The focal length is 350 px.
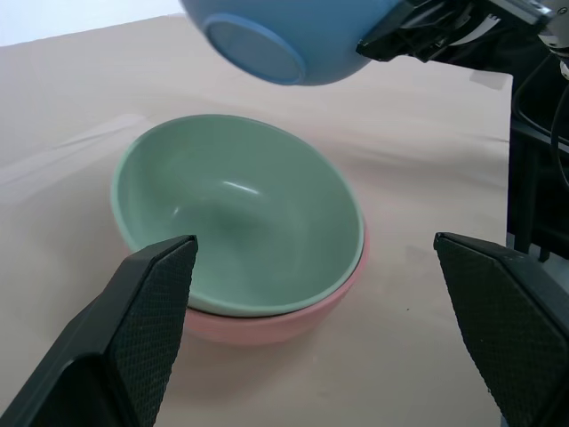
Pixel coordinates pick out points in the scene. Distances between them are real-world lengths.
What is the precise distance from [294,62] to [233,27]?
0.038 metres

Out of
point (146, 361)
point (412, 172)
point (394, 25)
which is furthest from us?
point (412, 172)

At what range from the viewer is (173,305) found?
81 millimetres

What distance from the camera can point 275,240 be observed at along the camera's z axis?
0.803 feet

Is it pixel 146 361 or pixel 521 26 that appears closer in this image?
pixel 146 361

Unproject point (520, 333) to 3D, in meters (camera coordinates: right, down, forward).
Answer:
(0.045, 0.022, 0.065)

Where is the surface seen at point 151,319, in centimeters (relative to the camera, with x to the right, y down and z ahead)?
(-2.6, 2.1, 6.9)

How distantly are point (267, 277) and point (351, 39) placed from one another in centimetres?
14.6

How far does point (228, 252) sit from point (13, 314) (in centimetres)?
12.9

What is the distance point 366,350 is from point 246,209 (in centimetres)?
12.4

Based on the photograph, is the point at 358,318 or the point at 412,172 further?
the point at 412,172

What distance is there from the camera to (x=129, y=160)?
0.623 feet

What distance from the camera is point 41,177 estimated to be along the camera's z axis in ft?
1.007

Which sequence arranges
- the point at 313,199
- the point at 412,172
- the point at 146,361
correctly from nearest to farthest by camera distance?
the point at 146,361 < the point at 313,199 < the point at 412,172

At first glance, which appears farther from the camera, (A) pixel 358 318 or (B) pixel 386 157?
(B) pixel 386 157

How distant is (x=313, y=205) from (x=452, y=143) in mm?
255

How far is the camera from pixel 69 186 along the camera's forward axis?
0.299 meters

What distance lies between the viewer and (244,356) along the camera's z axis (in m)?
0.189

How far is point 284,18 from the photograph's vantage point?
0.171 metres

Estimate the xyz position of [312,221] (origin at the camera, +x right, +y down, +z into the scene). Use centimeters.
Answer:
(1.9, 0.4, 23.6)

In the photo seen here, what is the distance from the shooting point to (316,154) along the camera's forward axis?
0.751ft

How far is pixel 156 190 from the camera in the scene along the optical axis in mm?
220

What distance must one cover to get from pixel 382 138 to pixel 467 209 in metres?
0.137
